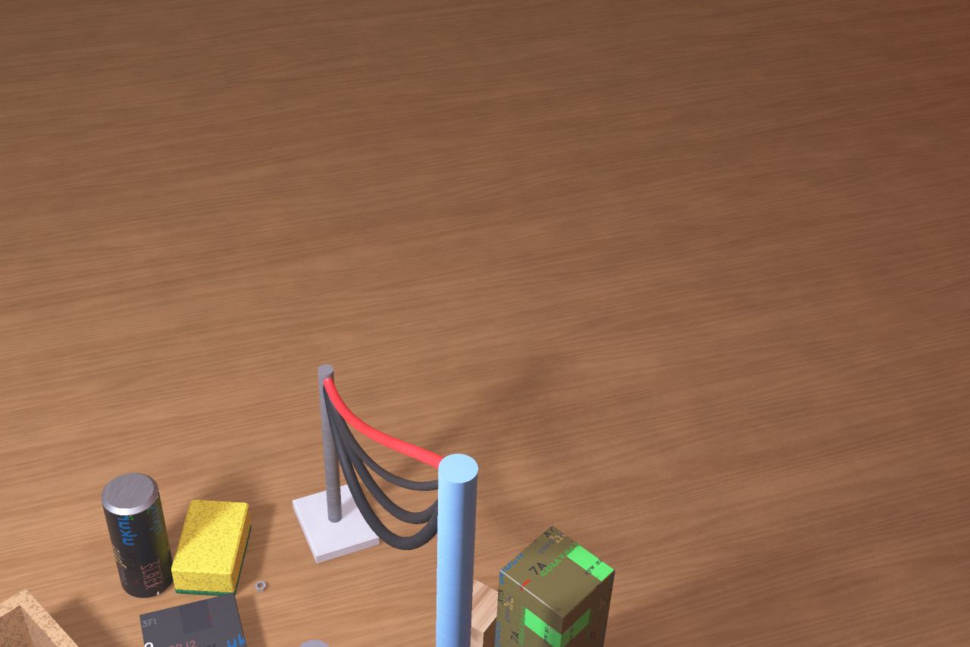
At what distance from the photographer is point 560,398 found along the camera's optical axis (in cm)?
154.7

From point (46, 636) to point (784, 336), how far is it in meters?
0.933

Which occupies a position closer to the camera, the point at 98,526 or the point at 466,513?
the point at 466,513

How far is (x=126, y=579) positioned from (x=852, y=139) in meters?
1.261

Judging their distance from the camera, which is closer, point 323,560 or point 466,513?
point 466,513

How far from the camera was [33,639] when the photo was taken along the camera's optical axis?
123.8cm

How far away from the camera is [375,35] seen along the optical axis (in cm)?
218.0

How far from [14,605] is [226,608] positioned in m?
0.194

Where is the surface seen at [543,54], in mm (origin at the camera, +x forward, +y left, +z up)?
(2153, -96, 440)

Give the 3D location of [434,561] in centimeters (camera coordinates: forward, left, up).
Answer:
(136.1, 5.2, -24.5)

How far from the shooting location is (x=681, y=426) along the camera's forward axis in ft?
4.986

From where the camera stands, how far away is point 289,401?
152.8 centimetres

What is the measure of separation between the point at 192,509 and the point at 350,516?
0.534 feet

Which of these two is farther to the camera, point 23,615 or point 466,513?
point 23,615

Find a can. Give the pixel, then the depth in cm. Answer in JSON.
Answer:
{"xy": [138, 534], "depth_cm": 124.6}

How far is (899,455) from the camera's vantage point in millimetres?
1496

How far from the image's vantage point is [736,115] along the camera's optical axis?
2030 mm

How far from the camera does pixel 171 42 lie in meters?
2.143
